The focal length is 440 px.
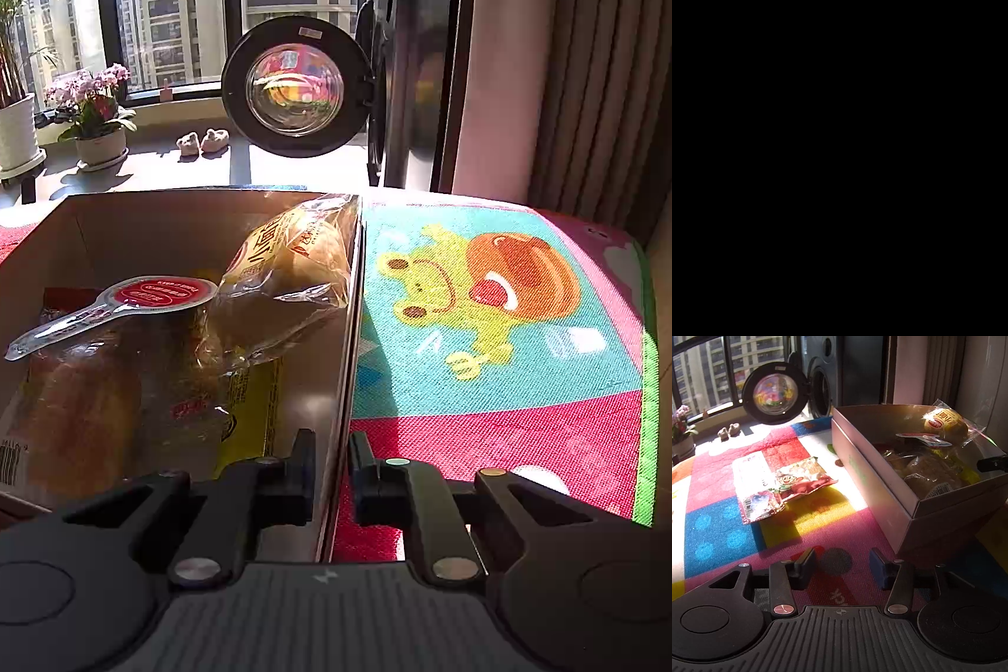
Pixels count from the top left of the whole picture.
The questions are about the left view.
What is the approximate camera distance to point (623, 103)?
0.365 meters

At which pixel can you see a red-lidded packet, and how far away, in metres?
(155,296), 0.176 metres

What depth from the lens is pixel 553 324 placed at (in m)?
0.252

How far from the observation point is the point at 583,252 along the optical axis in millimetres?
301

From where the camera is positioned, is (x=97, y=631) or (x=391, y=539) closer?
(x=97, y=631)

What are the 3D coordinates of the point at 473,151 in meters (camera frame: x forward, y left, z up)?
(0.467, -0.163, 0.217)

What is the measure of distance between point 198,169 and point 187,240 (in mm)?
1735

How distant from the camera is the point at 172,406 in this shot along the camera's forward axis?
17.9 cm

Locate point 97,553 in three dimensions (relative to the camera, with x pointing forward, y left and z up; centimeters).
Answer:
(5.4, 3.6, -3.3)

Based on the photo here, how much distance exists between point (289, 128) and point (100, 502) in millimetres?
1478

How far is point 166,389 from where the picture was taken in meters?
0.180

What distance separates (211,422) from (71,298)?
0.371ft

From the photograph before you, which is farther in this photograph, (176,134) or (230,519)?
(176,134)

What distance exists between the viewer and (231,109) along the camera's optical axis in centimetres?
131.4

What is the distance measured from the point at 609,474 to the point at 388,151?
867mm

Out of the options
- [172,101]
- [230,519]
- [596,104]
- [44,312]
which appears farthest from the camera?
[172,101]

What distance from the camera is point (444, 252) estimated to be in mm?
301

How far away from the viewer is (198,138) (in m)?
1.947

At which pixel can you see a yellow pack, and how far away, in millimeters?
[250, 403], 182 millimeters
